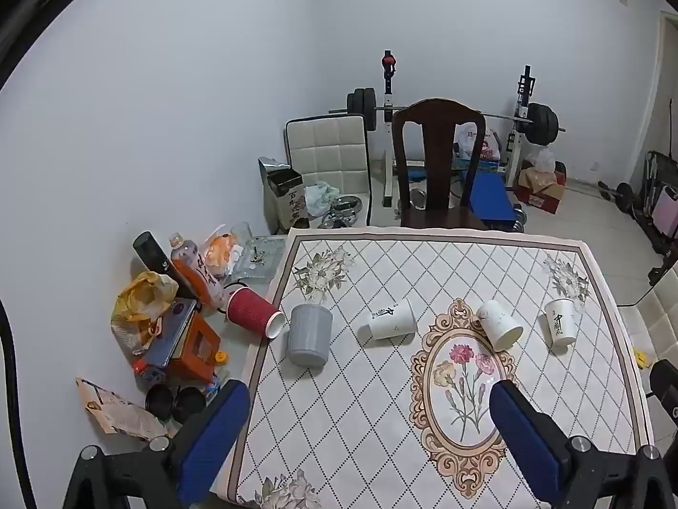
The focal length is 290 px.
Prompt: From the camera's view, which of right or left makes the statement 'the plain white paper cup at pixel (x=559, y=311) lies to the ___ of the grey cup at pixel (x=309, y=339)' true?
Response: right

Prompt: Nudge the plain white paper cup at pixel (x=559, y=311) a little rightward in the picture: are the grey cup at pixel (x=309, y=339) and the plain white paper cup at pixel (x=559, y=311) then further apart or closer together?
Response: further apart

